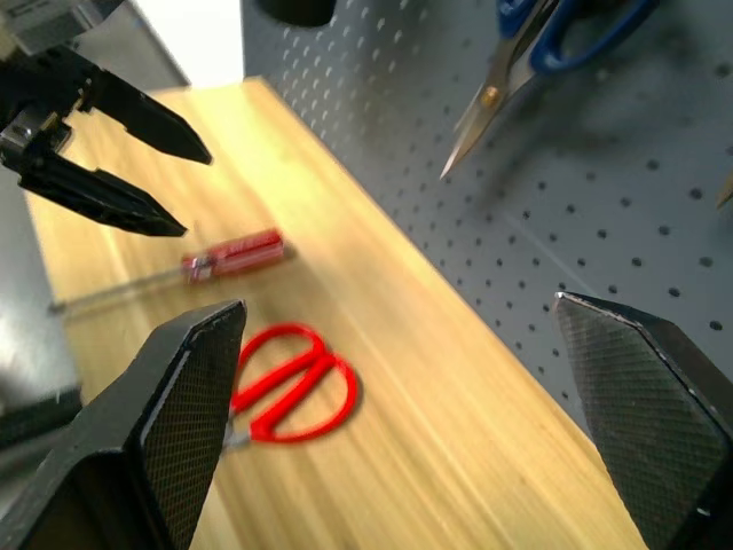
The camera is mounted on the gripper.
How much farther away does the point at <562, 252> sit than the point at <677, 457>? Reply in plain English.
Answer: 218 millimetres more distance.
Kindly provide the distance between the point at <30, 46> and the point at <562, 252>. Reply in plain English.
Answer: roughly 298 millimetres
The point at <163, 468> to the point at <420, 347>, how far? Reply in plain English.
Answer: approx 299 millimetres
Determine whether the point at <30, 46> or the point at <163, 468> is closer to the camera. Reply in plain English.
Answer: That would be the point at <163, 468>.
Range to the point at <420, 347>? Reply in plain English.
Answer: That's 350 millimetres.
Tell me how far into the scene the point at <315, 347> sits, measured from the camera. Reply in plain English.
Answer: Somewhere near 333 millimetres.
